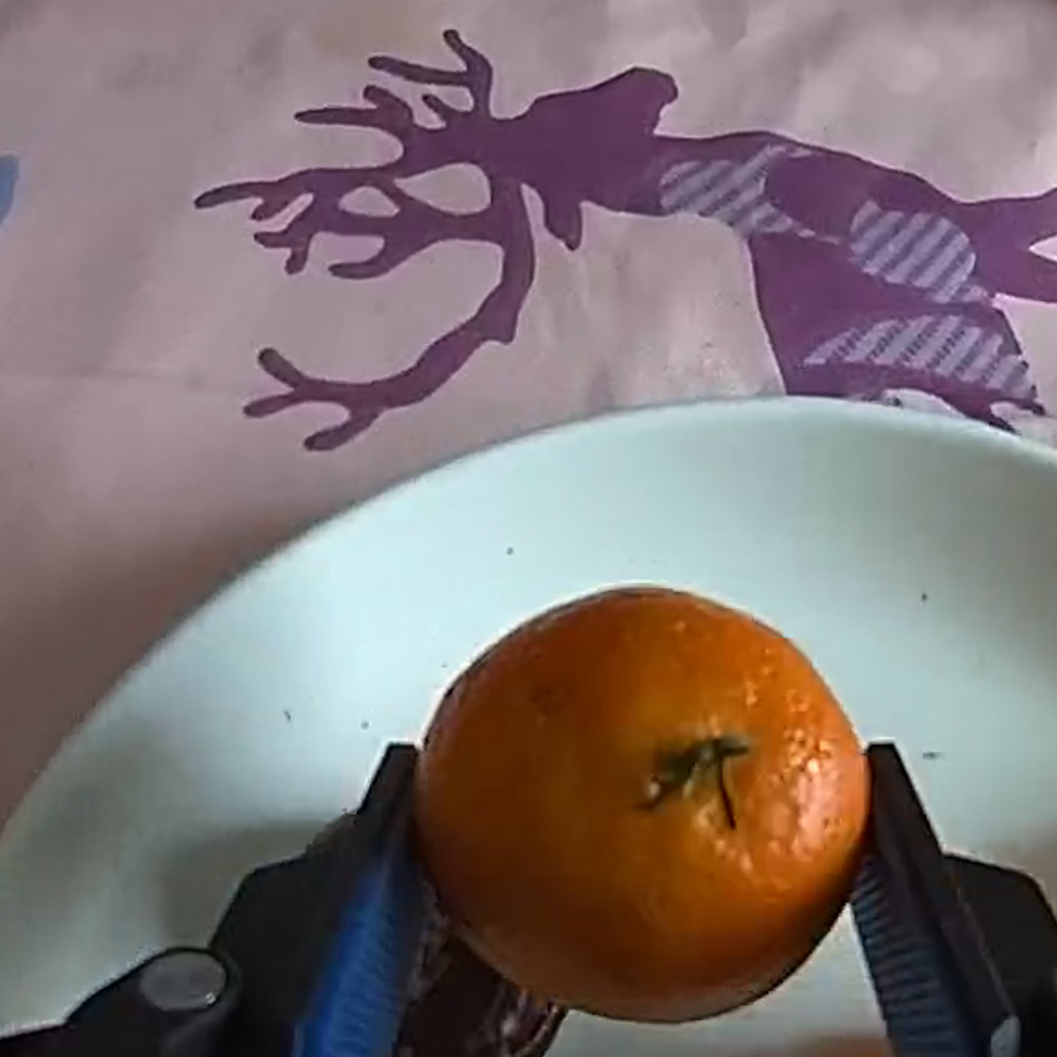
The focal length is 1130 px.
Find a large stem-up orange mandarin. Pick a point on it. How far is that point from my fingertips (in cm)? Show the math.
Where the fingertips would meet: at (633, 775), depth ≈ 13.1 cm
Large stem-up orange mandarin: at (640, 778), depth ≈ 9.4 cm
Forward = object depth - fingertip depth = 9.4 - 13.1 = -3.7 cm
Right of the fingertips ≈ 0.1 cm
Down from the fingertips ≈ -1.0 cm
Straight-line distance = √(forward² + right² + down²) = √((-3.7)² + 0.1² + (-1.0)²) = 3.8 cm
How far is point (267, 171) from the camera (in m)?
0.212
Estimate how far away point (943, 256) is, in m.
0.234
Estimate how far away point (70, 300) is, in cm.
18.9
